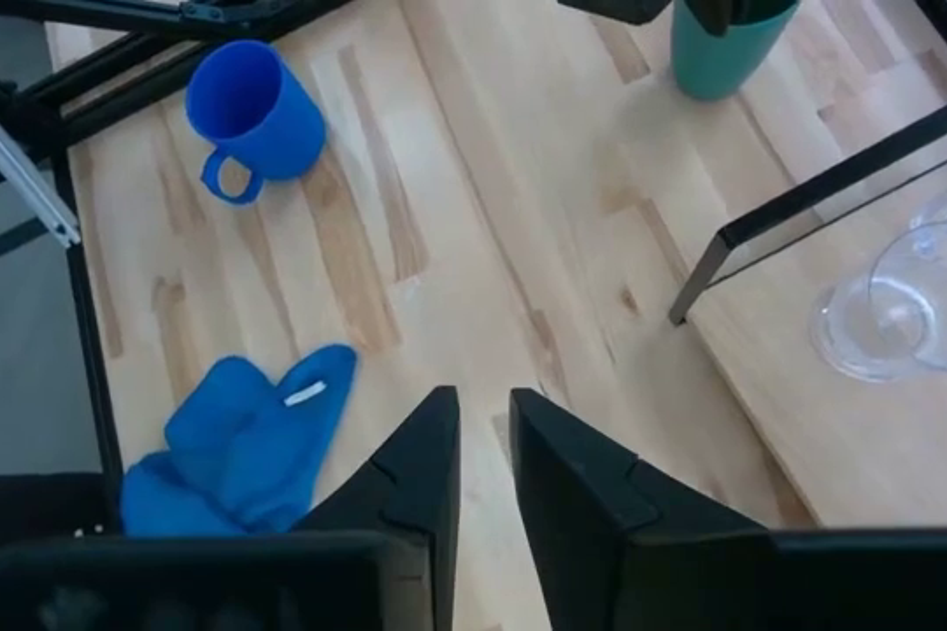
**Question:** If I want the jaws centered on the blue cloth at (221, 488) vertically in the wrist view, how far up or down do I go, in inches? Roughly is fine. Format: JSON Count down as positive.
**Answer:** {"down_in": 9}

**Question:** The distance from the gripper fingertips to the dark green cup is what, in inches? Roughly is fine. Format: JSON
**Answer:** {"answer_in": 14}

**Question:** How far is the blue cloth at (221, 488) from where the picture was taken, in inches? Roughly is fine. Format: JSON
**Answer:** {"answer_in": 17}

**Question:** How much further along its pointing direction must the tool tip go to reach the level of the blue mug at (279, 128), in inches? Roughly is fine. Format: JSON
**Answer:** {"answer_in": 15}

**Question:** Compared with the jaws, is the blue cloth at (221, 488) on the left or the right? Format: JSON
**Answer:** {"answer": "left"}

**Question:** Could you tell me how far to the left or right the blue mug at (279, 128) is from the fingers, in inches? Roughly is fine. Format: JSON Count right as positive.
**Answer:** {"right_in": -5}

